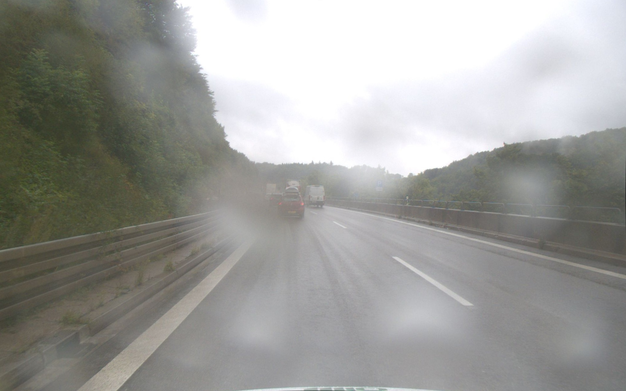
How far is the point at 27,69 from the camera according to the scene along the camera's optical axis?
1423cm

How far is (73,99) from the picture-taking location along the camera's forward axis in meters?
13.4

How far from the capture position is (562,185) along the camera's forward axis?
3655 cm

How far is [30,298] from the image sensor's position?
18.7 ft

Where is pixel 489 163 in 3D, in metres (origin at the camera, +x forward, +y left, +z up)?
(42.94, -14.01, 2.22)

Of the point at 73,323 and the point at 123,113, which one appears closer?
the point at 73,323

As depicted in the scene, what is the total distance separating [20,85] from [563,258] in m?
14.7

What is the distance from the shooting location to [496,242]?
58.0ft

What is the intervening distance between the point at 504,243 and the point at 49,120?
14.2m

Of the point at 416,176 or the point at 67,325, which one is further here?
the point at 416,176

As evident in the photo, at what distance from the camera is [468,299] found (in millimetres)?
7865

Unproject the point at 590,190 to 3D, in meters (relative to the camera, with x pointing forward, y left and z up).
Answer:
(27.74, -14.33, 0.12)

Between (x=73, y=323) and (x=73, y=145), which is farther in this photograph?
(x=73, y=145)

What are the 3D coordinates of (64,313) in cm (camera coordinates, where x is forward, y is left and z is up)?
(598, 288, -131)

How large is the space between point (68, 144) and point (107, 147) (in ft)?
6.96

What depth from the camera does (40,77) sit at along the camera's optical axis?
1425 centimetres

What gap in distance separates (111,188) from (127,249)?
437 cm

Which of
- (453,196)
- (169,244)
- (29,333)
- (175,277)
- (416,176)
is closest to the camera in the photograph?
(29,333)

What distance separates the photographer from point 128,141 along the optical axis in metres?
18.2

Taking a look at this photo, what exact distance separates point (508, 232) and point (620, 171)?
745cm

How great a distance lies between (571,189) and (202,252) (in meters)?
30.5

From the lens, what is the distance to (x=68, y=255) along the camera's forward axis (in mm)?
6644

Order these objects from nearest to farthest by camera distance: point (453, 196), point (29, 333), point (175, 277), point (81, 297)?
point (29, 333) → point (81, 297) → point (175, 277) → point (453, 196)
